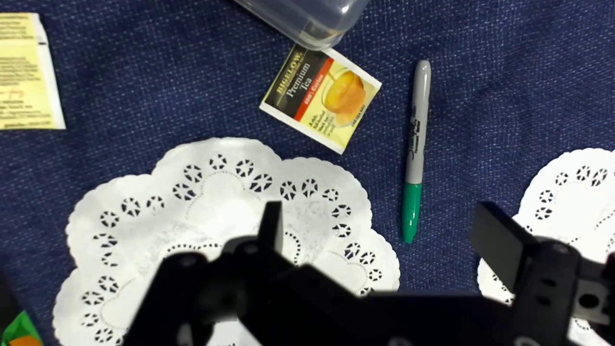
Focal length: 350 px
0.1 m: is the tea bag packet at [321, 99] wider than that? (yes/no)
no

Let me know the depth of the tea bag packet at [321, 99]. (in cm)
Close to 23 cm.

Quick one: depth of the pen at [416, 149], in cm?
Its depth is about 24 cm.

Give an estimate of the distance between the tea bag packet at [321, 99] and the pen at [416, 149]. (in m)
They're about 0.07 m apart.

